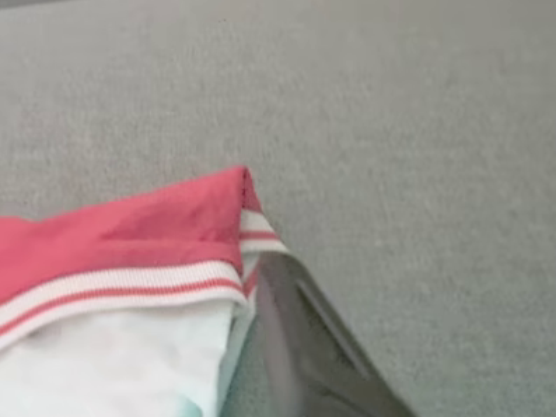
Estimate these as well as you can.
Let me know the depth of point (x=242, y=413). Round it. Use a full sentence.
Point (x=242, y=413) lies at roughly 19 cm from the camera.
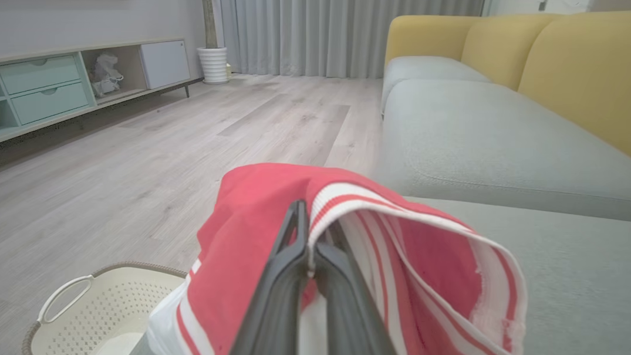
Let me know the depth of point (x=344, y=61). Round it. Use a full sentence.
Point (x=344, y=61) lies at roughly 364 cm from the camera.
